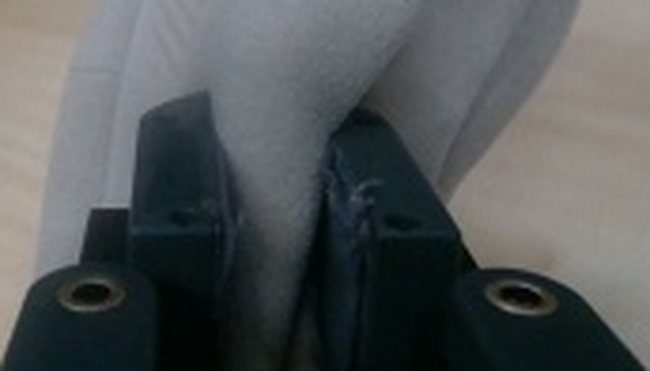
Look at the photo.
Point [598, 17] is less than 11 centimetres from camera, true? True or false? False
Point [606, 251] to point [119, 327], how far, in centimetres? It's about 18.0 centimetres.
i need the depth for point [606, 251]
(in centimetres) The camera is 22.5 centimetres from point [606, 251].
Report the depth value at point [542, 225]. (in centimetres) 23.0 centimetres.
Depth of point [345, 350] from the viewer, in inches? Roughly 3.3 inches.
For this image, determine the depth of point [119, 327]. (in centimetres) Around 6.7 centimetres.
